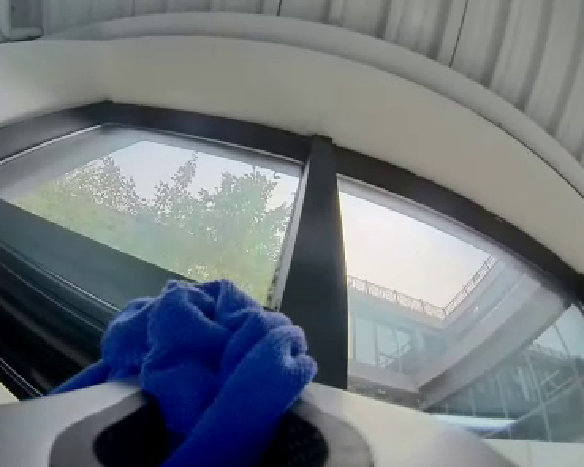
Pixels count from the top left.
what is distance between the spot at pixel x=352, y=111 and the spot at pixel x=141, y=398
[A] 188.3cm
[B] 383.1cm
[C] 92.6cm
[C]
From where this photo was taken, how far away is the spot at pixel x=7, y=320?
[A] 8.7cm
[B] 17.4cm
[A]
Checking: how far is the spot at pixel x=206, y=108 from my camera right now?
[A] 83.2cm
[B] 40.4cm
[A]
